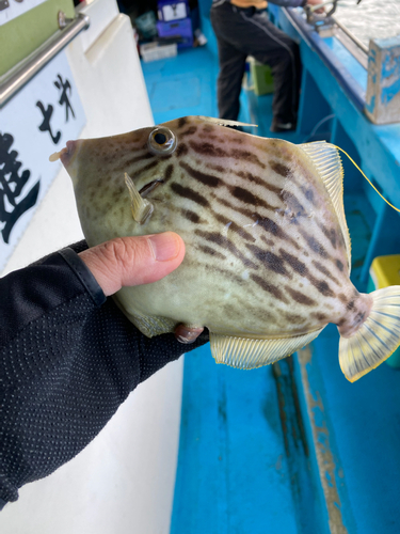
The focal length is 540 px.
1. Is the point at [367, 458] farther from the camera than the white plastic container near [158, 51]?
no
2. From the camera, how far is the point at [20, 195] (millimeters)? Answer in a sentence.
Judging by eye, the point at [20, 195] is 888mm from the camera.
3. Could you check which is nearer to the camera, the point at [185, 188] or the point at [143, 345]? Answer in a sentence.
Between the point at [185, 188] and the point at [143, 345], the one more in the foreground is the point at [185, 188].
